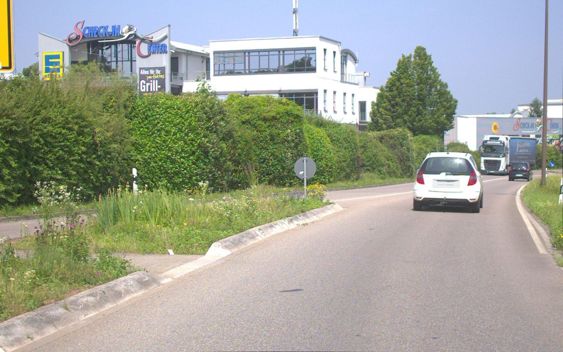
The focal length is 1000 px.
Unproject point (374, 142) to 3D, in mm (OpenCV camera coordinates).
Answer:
(5783, -1840, 61173)

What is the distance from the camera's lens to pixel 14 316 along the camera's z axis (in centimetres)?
874

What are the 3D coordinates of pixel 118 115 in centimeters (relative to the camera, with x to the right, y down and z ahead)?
(-487, -171, 3040)

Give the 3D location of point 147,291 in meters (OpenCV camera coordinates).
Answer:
(-1.47, 1.32, 11.22)

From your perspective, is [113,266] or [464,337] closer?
[464,337]

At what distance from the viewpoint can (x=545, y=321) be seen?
9140mm

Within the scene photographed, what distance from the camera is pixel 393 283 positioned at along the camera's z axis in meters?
11.7

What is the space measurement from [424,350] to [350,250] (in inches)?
297

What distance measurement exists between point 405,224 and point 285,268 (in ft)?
25.7

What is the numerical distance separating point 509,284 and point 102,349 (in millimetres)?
5411

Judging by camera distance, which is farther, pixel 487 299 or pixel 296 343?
pixel 487 299

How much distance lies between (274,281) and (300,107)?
31082 mm

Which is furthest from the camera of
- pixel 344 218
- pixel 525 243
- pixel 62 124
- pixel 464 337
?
pixel 62 124

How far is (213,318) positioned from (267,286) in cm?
202

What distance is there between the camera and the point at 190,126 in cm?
3415

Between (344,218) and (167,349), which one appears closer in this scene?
(167,349)

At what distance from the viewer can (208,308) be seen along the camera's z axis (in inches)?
387

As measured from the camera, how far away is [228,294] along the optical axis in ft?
35.8

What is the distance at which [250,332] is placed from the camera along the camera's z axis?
28.6ft

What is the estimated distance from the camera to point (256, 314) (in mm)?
9611

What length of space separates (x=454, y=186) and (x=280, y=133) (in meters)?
16.7

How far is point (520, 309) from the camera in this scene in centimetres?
985

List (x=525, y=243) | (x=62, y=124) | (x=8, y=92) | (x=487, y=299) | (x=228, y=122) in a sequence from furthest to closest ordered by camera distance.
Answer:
(x=228, y=122)
(x=62, y=124)
(x=8, y=92)
(x=525, y=243)
(x=487, y=299)
